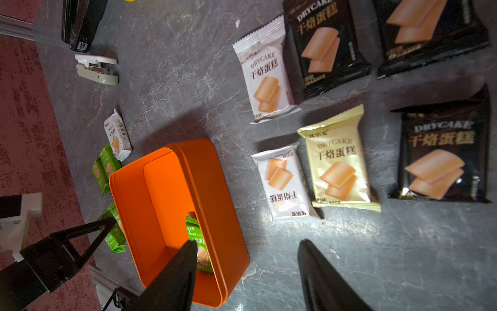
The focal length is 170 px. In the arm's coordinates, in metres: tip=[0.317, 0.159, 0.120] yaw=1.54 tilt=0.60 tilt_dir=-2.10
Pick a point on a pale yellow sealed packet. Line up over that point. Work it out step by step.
Pale yellow sealed packet: pixel (339, 158)
Going straight down, the gripper lands at: (296, 190)
Gap right in the picture ≈ 0.035 m
Gap up in the picture ≈ 0.035 m
Picture right, in the arm's axes = (cos(yaw), sin(yaw)) = (cos(1.54), sin(1.54)) = (0.031, 1.000)
Picture up, in the arm's axes = (-sin(yaw), cos(yaw)) = (-1.000, 0.031)
Move = gap right * picture right + gap up * picture up = 0.035 * (0.031, 1.000) + 0.035 * (-1.000, 0.031) = (-0.034, 0.036) m
Target = tip + move = (0.317, 0.159) + (-0.034, 0.036) = (0.283, 0.195) m
Distance to move = sqrt((-0.034)^2 + 0.036^2) = 0.050 m
Lined up before moving (within 0.02 m)? 0.050 >= 0.02, so no
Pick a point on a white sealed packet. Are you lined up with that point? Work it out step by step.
White sealed packet: pixel (265, 72)
Going straight down, the gripper lands at: (296, 190)
Gap right in the picture ≈ -0.036 m
Gap up in the picture ≈ 0.108 m
Picture right, in the arm's axes = (cos(yaw), sin(yaw)) = (cos(1.54), sin(1.54)) = (0.031, 1.000)
Picture up, in the arm's axes = (-sin(yaw), cos(yaw)) = (-1.000, 0.031)
Move = gap right * picture right + gap up * picture up = -0.036 * (0.031, 1.000) + 0.108 * (-1.000, 0.031) = (-0.109, -0.033) m
Target = tip + move = (0.317, 0.159) + (-0.109, -0.033) = (0.208, 0.126) m
Distance to move = sqrt((-0.109)^2 + (-0.033)^2) = 0.114 m
Lined up (within 0.02 m)? 0.114 >= 0.02, so no
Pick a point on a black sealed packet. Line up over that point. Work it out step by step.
Black sealed packet: pixel (441, 153)
Going straight down, the gripper lands at: (296, 190)
Gap right in the picture ≈ 0.097 m
Gap up in the picture ≈ 0.046 m
Picture right, in the arm's axes = (cos(yaw), sin(yaw)) = (cos(1.54), sin(1.54)) = (0.031, 1.000)
Picture up, in the arm's axes = (-sin(yaw), cos(yaw)) = (-1.000, 0.031)
Move = gap right * picture right + gap up * picture up = 0.097 * (0.031, 1.000) + 0.046 * (-1.000, 0.031) = (-0.043, 0.098) m
Target = tip + move = (0.317, 0.159) + (-0.043, 0.098) = (0.274, 0.257) m
Distance to move = sqrt((-0.043)^2 + 0.098^2) = 0.107 m
Lined up before moving (within 0.02 m)? 0.107 >= 0.02, so no
